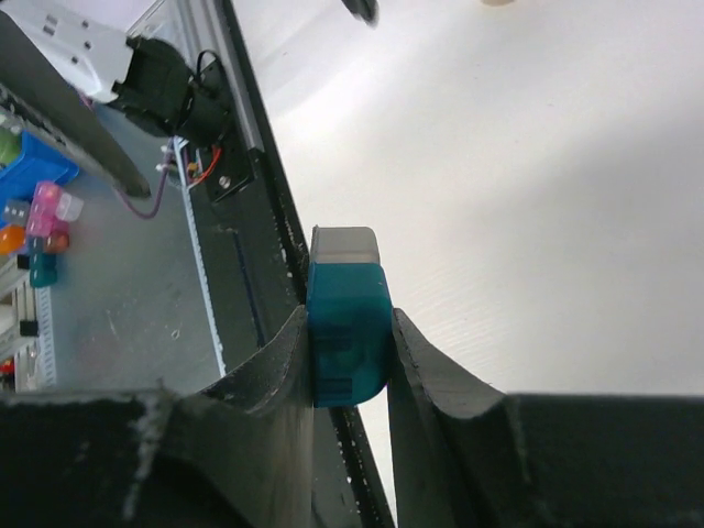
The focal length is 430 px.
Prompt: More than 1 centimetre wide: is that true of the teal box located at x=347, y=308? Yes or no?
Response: Yes

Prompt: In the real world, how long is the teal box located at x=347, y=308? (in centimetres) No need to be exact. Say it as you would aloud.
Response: Six centimetres

